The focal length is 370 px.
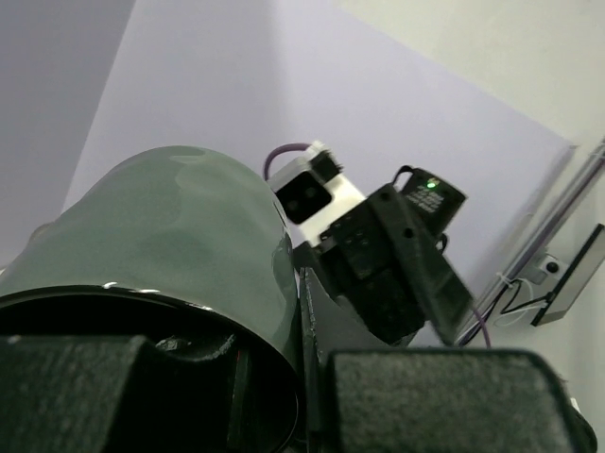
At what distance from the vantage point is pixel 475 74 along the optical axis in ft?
2.694

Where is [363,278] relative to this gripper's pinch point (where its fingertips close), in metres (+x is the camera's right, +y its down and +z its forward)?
(0.052, 0.020, 0.127)

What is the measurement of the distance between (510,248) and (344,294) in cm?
74.0

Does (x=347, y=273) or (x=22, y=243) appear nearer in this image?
(x=347, y=273)

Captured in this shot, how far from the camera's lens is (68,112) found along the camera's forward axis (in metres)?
0.811

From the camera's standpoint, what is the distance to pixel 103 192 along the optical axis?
0.103 meters

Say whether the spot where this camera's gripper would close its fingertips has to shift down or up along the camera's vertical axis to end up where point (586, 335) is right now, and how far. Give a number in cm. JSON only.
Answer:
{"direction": "down", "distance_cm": 24.7}

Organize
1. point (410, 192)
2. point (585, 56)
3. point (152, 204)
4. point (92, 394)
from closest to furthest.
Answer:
1. point (92, 394)
2. point (152, 204)
3. point (410, 192)
4. point (585, 56)

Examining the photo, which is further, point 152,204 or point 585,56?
point 585,56

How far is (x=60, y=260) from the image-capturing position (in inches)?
3.00

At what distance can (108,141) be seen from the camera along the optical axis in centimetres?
90.5

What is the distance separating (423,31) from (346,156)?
0.324 metres

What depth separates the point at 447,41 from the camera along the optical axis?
2.682 ft

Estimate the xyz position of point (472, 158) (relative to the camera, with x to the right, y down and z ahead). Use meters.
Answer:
(0.385, -0.160, 0.829)

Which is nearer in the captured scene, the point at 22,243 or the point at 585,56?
the point at 585,56

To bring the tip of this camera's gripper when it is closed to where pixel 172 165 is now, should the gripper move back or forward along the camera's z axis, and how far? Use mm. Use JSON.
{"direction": "back", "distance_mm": 33}

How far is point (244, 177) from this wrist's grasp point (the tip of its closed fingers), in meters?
0.043

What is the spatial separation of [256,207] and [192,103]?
32.96 inches

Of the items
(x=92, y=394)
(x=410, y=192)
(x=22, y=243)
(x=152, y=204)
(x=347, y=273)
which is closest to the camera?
(x=92, y=394)

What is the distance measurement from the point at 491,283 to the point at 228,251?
0.897m

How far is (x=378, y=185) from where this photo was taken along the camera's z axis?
2.819 ft

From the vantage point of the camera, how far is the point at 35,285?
72mm

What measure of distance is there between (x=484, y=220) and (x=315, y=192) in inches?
27.20

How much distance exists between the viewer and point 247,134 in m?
0.866

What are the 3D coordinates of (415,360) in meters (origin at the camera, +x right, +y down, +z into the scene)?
(0.010, 0.012, 0.032)

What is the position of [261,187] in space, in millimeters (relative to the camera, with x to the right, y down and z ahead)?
(-15, -15, 138)

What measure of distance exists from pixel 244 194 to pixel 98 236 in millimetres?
47
